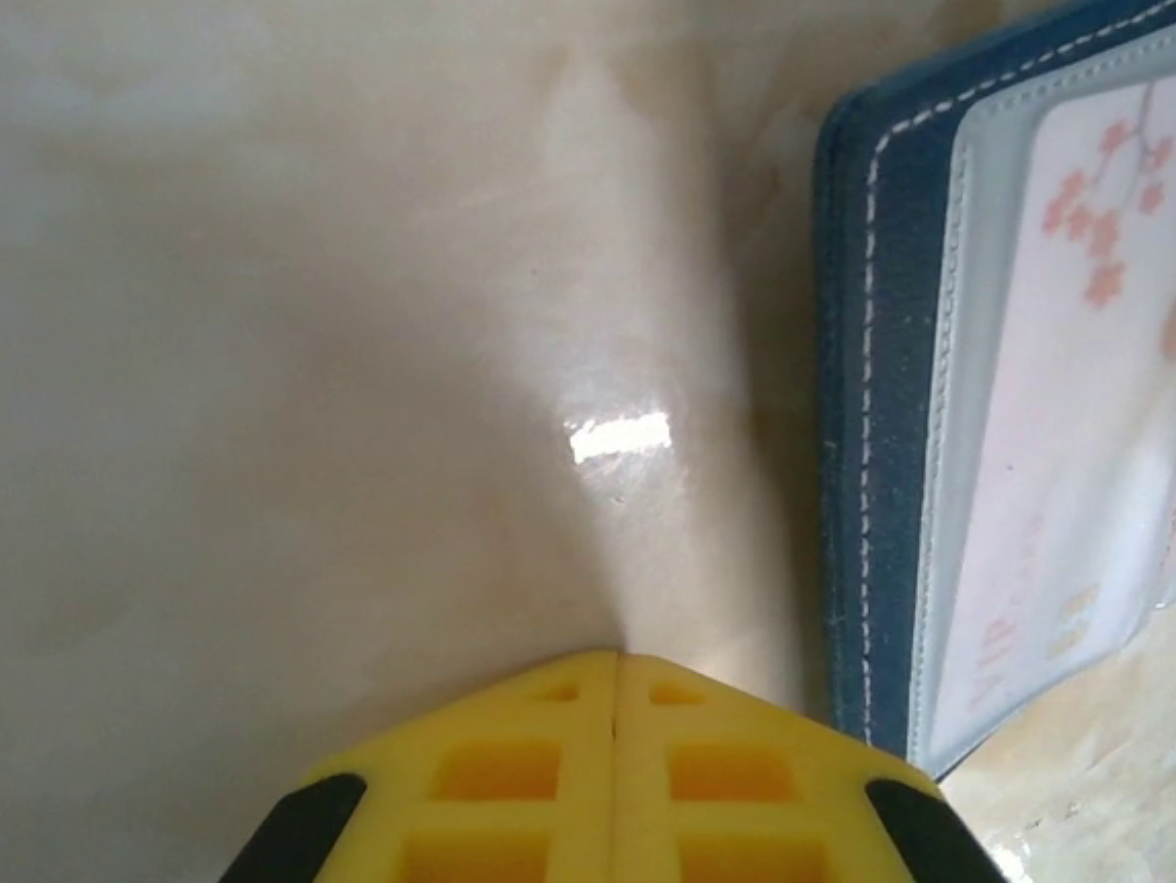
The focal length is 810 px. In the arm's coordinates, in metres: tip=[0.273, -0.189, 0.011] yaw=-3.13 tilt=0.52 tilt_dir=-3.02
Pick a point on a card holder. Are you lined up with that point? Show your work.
Card holder: pixel (938, 257)
Going straight down, the gripper lands at: (615, 691)
Error right in the picture ~ 0.022 m
Error up in the picture ~ 0.052 m
Picture right, in the arm's axes = (cos(yaw), sin(yaw)) = (cos(-3.13), sin(-3.13)) = (-1.000, -0.012)
Picture up, in the arm's axes = (-sin(yaw), cos(yaw)) = (0.012, -1.000)
Move = error right * picture right + error up * picture up = 0.022 * (-1.000, -0.012) + 0.052 * (0.012, -1.000) = (-0.021, -0.052) m
New position = tip + move = (0.273, -0.189) + (-0.021, -0.052) = (0.252, -0.241) m
Distance to move = sqrt((-0.021)**2 + (-0.052)**2) = 0.056 m
Lined up (within 0.02 m)? 0.056 >= 0.02, so no
